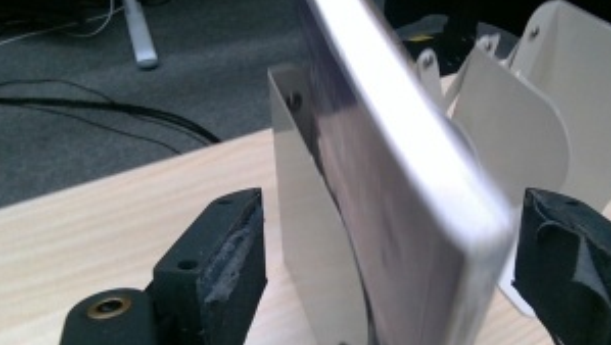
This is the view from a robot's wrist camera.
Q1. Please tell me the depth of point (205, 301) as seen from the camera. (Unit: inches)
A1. Approx. 2.8 in.

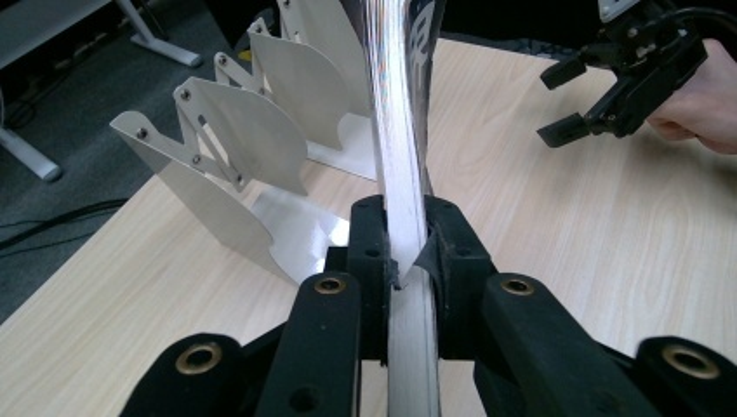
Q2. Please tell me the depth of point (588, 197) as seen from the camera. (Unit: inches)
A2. Approx. 14.7 in.

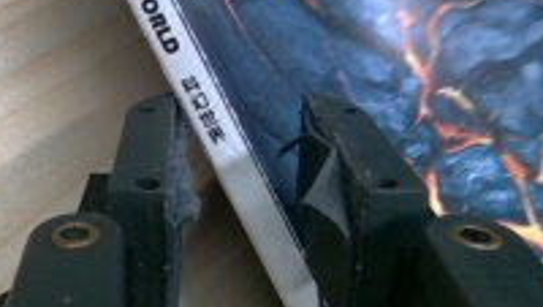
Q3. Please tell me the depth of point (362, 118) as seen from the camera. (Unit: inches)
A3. Approx. 3.8 in.

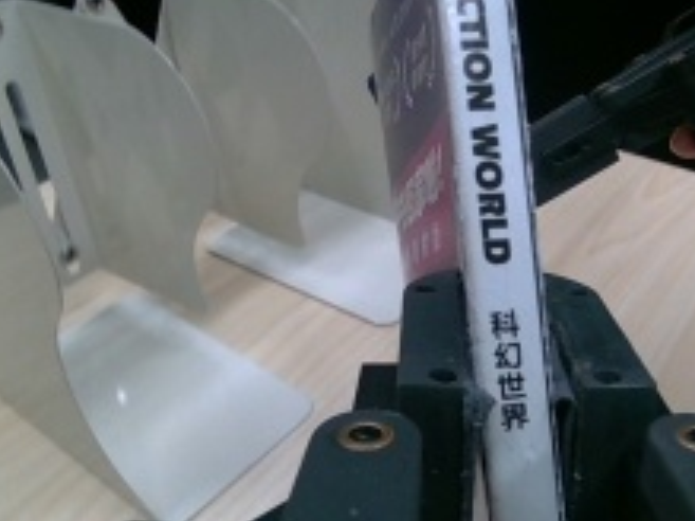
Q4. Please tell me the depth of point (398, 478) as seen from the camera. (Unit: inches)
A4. Approx. 2.6 in.

